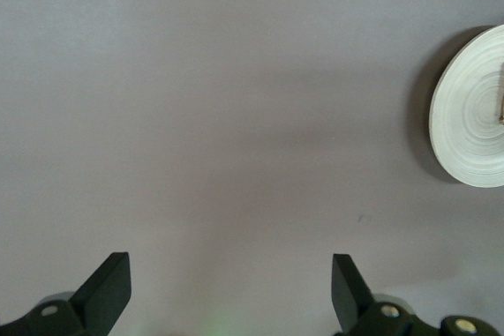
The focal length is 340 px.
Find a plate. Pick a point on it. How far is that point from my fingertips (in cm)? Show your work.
Where the fingertips would meet: pixel (231, 274), depth ≈ 16.4 cm
Plate: pixel (484, 152), depth ≈ 64.6 cm
Forward = object depth − fingertip depth = 64.6 − 16.4 = 48.2 cm
Right of the fingertips ≈ 45.1 cm
Down from the fingertips ≈ -4.9 cm
Straight-line distance = √(forward² + right² + down²) = √(48.2² + 45.1² + (-4.9)²) = 66.2 cm
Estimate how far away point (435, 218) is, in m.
0.699
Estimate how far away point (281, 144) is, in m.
0.599
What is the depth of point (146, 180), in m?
0.577
